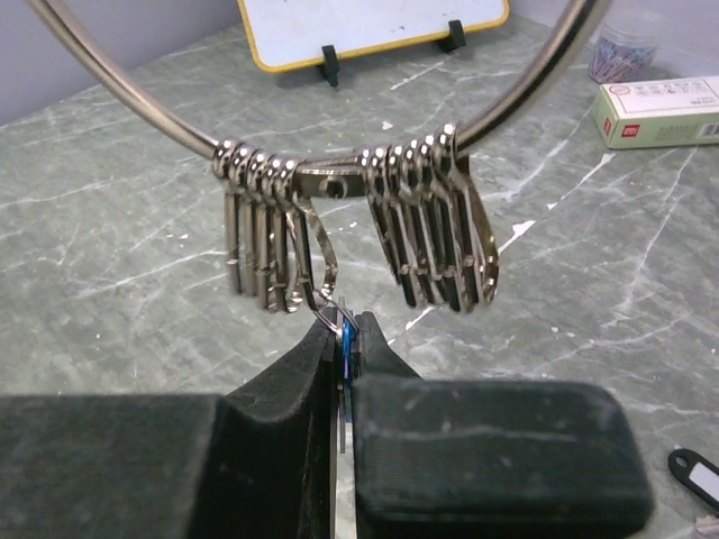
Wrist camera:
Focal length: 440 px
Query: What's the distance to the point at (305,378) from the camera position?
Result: About 8.8 centimeters.
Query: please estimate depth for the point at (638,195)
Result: About 36.4 centimeters.
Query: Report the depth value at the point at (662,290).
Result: About 31.0 centimeters.
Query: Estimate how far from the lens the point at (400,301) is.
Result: About 32.1 centimeters.
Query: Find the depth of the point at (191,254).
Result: About 36.3 centimeters.
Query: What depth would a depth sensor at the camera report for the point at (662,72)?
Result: About 46.7 centimeters.
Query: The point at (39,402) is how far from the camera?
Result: About 3.6 centimeters.
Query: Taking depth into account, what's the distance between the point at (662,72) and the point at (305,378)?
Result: About 55.1 centimeters.
